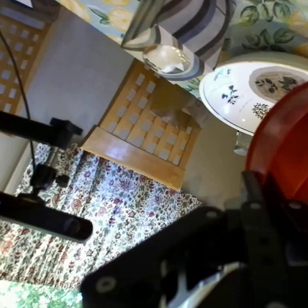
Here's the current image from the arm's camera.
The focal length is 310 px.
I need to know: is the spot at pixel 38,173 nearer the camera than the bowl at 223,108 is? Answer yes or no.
Yes
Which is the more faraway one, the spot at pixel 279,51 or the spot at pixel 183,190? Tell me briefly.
The spot at pixel 183,190 is farther.
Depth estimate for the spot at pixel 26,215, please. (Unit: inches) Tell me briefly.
16 in from the camera.
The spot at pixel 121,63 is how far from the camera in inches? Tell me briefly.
I'd estimate 66 in.
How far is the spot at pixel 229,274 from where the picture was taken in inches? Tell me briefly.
Its depth is about 4 in.
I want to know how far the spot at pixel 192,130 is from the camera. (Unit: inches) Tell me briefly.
About 44 in.
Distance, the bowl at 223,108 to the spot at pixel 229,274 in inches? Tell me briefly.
Straight line: 27 in.
